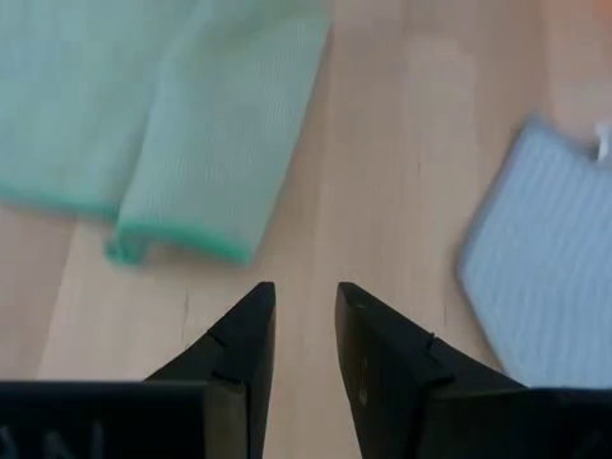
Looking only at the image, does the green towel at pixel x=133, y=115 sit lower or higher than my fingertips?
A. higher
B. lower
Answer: A
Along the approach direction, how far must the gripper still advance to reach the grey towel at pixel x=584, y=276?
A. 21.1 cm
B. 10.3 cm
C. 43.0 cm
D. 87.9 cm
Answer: B
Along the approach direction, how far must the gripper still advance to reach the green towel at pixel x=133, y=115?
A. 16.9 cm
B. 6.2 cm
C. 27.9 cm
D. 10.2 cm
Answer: A
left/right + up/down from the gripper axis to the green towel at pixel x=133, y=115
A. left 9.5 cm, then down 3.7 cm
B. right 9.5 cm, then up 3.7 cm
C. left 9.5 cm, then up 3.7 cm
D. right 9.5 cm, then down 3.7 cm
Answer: C
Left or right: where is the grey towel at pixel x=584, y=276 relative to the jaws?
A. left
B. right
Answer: B
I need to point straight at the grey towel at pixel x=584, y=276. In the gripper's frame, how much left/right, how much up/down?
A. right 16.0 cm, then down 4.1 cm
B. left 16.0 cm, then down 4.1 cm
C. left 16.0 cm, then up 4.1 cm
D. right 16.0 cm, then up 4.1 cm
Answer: A
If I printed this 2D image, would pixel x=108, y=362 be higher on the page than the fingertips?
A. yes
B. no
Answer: B
